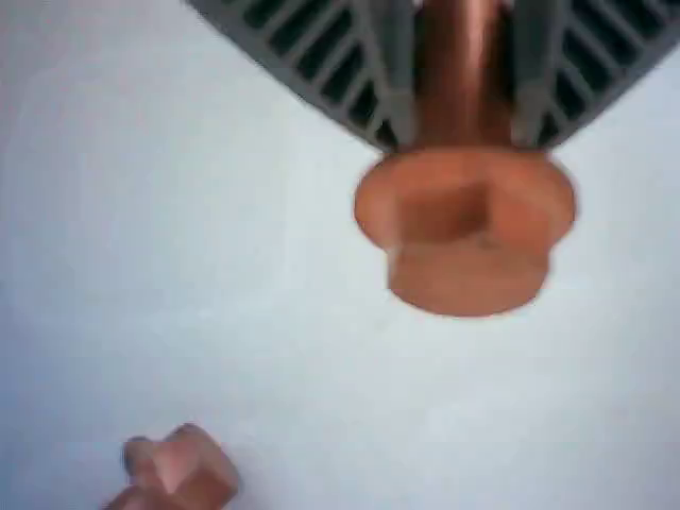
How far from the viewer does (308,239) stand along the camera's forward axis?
0.606ft

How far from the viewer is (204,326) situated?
196 mm

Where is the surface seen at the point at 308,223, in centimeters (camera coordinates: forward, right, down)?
(18.3, -0.8, -1.0)

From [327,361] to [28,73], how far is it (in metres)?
0.152

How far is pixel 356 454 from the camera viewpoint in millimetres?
217

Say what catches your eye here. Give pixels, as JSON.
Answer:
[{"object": "copper bolt", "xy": [464, 228]}]

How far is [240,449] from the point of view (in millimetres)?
216

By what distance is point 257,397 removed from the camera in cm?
20.7

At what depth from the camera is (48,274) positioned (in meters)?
0.188

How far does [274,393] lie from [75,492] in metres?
0.108

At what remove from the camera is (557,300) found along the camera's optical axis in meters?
0.192

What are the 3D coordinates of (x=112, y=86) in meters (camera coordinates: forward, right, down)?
(0.165, -0.074, -0.055)

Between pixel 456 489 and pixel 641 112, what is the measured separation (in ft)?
0.570

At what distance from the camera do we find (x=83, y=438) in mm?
215

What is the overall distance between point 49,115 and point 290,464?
0.172 meters
